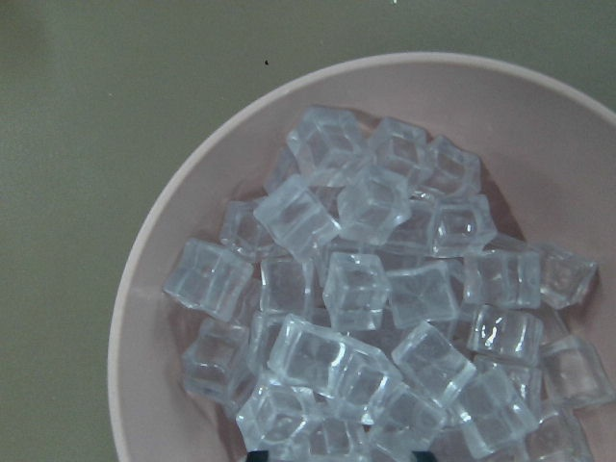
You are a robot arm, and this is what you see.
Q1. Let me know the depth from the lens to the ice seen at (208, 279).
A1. Around 170mm

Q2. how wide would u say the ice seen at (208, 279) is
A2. Around 26mm

